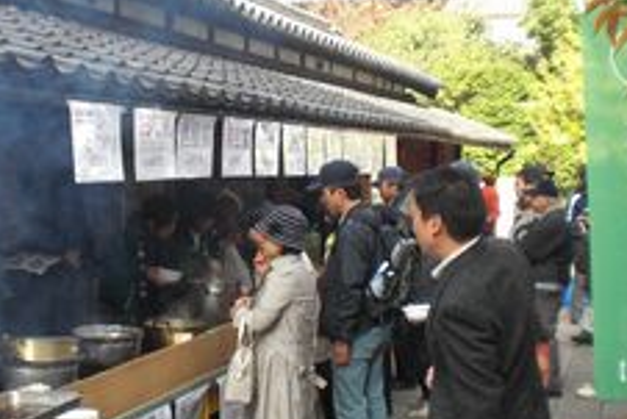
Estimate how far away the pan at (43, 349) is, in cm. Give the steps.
Opposite edges: (9, 350), (78, 349)
Actual size ~ 31.5 cm
Size in pixels = sqrt((78 - 9)**2 + (350 - 349)**2) = 69 px
Focal length ~ 1050 px
Distance from the camera = focal length * actual size / size in pixels = 1050 * 31.5 / 69 = 479.3 cm
